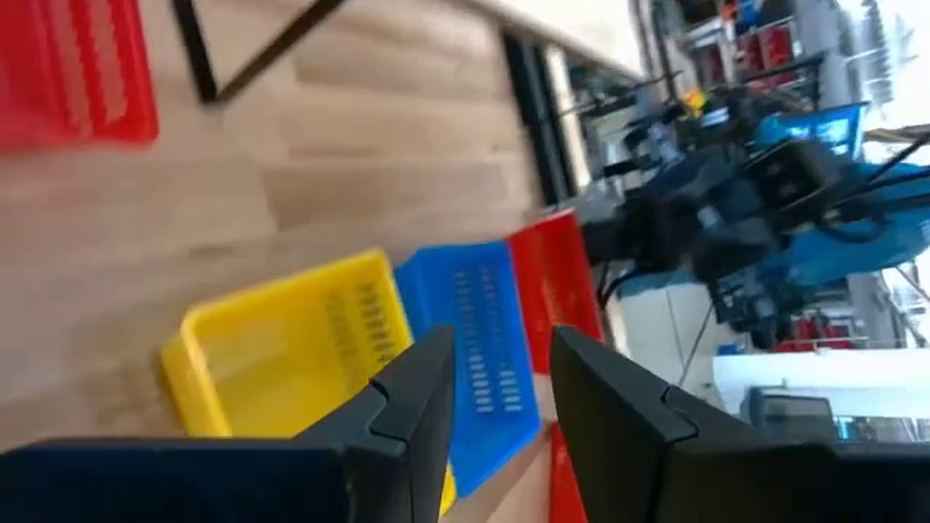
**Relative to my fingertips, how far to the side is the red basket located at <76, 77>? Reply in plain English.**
Around 170 millimetres left.

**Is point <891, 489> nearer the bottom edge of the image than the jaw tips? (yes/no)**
Yes.

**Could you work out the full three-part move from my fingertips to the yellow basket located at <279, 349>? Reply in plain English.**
117 millimetres left, 79 millimetres down and 135 millimetres forward from the fingertips.

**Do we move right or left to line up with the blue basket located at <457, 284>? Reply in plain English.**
Left, as far as I can tell.

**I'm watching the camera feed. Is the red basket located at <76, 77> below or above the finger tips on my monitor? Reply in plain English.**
The red basket located at <76, 77> appears above the finger tips in the photo.

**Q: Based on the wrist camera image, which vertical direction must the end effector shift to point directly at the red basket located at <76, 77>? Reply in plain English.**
Up, as the camera sees it.

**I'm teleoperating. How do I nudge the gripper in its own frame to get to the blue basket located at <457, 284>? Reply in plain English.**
The hand-frame displacement from the fingertips to the blue basket located at <457, 284> is 21 millimetres left, 93 millimetres down and 268 millimetres forward.

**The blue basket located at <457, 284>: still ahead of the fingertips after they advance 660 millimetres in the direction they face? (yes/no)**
No

